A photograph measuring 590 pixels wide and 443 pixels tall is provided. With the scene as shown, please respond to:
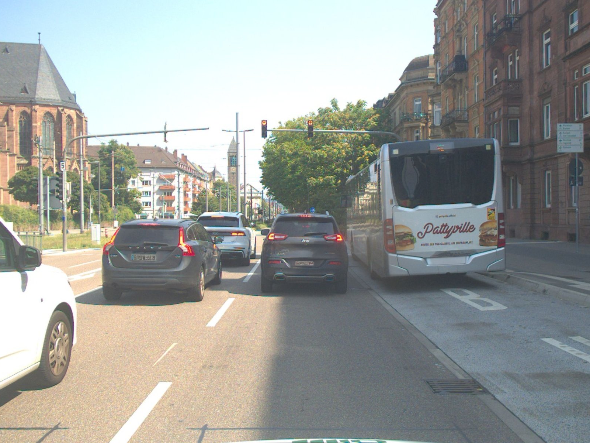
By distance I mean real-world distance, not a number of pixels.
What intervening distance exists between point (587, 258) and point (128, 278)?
14761 millimetres

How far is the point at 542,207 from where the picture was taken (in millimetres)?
31736

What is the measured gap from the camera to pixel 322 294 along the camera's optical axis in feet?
40.2

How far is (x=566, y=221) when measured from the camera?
29.1m

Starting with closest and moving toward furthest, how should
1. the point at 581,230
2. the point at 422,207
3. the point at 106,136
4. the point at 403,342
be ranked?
the point at 403,342 < the point at 422,207 < the point at 581,230 < the point at 106,136

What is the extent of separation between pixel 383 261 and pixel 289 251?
6.71 ft

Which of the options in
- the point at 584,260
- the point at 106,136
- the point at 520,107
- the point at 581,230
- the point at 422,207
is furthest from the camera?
the point at 520,107

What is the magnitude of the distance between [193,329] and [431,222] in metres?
5.81

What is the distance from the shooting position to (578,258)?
744 inches

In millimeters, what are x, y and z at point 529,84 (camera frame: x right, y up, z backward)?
(13053, 7258, -32814)

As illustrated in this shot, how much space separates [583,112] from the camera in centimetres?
2475

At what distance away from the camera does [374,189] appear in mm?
13704

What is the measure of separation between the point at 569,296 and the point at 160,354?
7.25 m

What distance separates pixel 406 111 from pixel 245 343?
63.8 m

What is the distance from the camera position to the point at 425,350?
23.1ft

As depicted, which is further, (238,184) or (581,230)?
(238,184)

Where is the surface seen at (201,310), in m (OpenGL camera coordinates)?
(-1.58, -1.43, -10.10)

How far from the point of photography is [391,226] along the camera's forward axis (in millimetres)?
12192

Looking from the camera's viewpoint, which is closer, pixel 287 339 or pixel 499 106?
pixel 287 339

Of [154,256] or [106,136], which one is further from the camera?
[106,136]

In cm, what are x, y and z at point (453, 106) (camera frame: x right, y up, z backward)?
(1307, 899, -4877)

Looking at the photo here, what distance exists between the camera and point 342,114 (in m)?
68.4

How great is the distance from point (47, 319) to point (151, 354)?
6.47ft
